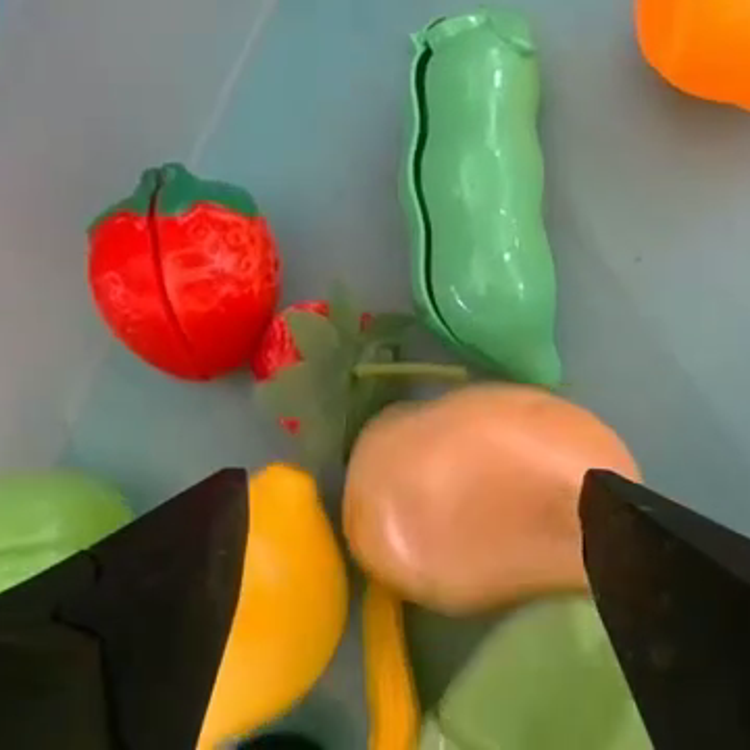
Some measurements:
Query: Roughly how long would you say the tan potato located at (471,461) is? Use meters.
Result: 0.055 meters, roughly.
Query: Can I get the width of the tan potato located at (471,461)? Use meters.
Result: Roughly 0.039 meters.
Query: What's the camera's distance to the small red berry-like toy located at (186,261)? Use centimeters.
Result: The depth is 14.0 centimeters.
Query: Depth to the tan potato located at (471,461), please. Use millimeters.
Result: About 122 millimeters from the camera.
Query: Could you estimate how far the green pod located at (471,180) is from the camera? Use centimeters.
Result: About 13.9 centimeters.
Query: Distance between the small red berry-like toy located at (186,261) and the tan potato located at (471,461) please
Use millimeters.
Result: Around 71 millimeters.
